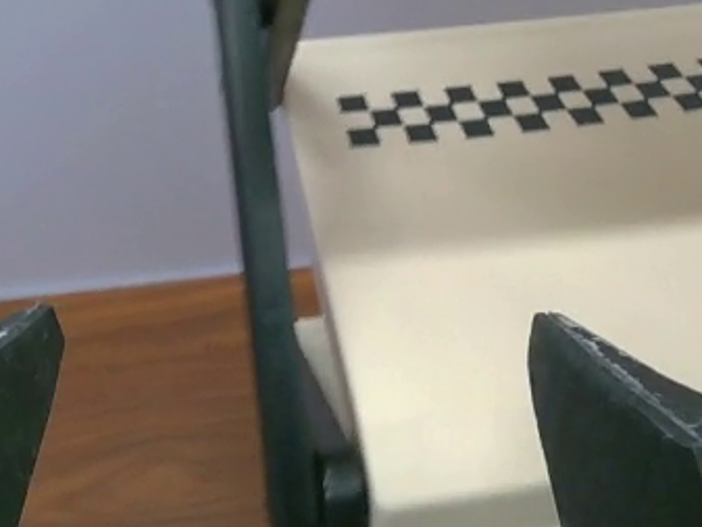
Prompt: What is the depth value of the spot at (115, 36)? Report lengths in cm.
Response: About 44.8 cm.

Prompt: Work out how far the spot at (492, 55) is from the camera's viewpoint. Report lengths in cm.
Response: I'd estimate 36.6 cm.

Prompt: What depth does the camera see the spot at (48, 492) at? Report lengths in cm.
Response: Its depth is about 46.9 cm.

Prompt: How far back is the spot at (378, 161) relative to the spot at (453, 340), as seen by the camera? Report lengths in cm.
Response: Estimated 6.1 cm.

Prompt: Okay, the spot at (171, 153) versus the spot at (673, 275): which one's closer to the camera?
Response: That would be the spot at (673, 275).

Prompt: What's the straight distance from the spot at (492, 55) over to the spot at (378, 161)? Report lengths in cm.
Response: Around 9.3 cm.

